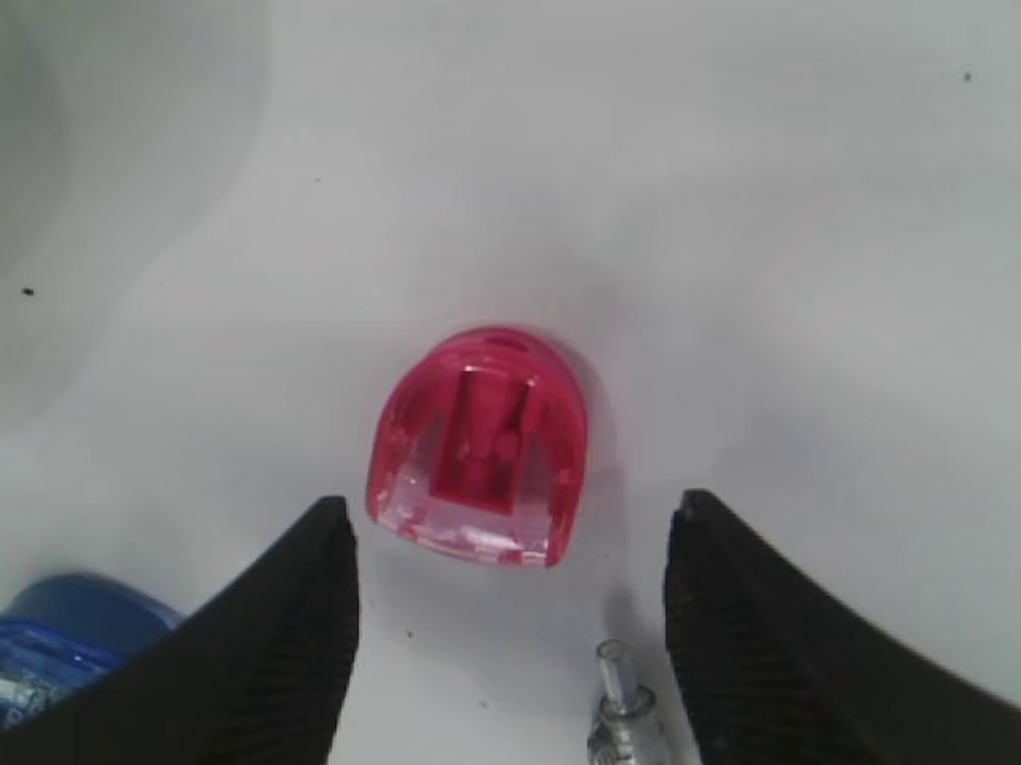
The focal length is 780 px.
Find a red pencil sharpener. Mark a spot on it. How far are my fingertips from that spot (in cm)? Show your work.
Where the fingertips would meet: at (505, 515), depth ≈ 12.1 cm
Red pencil sharpener: at (476, 470), depth ≈ 13.4 cm
Forward = object depth − fingertip depth = 13.4 − 12.1 = 1.3 cm
Right of the fingertips ≈ -0.5 cm
Down from the fingertips ≈ -0.5 cm
Distance = √(forward² + right² + down²) = √(1.3² + (-0.5)² + (-0.5)²) = 1.5 cm
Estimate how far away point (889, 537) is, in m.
0.144
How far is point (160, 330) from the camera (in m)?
0.154
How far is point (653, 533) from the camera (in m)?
0.149
